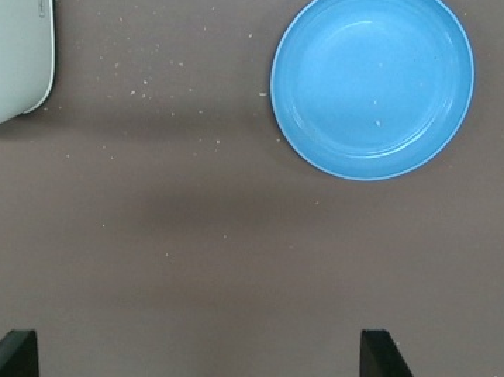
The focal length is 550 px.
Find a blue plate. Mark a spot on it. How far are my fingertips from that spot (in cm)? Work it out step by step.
Where the fingertips would meet: pixel (201, 341), depth ≈ 16.4 cm
Blue plate: pixel (373, 72), depth ≈ 54.6 cm
Forward = object depth − fingertip depth = 54.6 − 16.4 = 38.2 cm
Right of the fingertips ≈ 14.8 cm
Down from the fingertips ≈ -12.5 cm
Total distance = √(forward² + right² + down²) = √(38.2² + 14.8² + (-12.5)²) = 42.8 cm
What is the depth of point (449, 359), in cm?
63.6
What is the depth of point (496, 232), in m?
0.595
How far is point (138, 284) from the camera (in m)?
0.614
